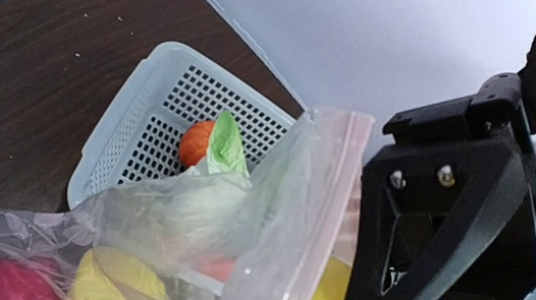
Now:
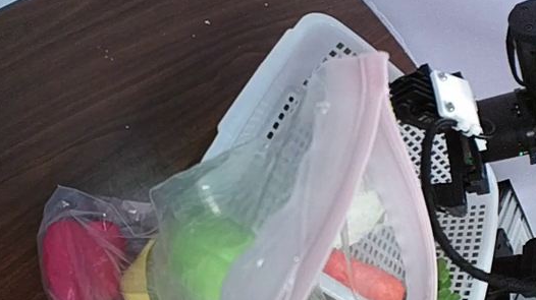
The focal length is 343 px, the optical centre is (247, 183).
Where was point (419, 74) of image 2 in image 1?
moved
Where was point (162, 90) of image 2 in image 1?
[39, 121]
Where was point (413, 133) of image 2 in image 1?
[266, 138]
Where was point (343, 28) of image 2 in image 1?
[194, 53]
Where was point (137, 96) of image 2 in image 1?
[18, 128]
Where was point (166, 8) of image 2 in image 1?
[42, 44]
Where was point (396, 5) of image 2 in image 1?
[257, 22]
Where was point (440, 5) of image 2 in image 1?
[297, 19]
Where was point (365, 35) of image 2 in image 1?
[222, 54]
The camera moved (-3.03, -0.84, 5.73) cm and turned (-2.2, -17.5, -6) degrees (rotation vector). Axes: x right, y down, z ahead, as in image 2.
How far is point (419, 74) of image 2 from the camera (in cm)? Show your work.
In image 1: it moved, so can't triangulate
Estimated depth: about 21.1 cm
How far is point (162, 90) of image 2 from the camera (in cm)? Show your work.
In image 1: (39, 121)
Lens distortion: too large to triangulate
Estimated depth: about 36.4 cm
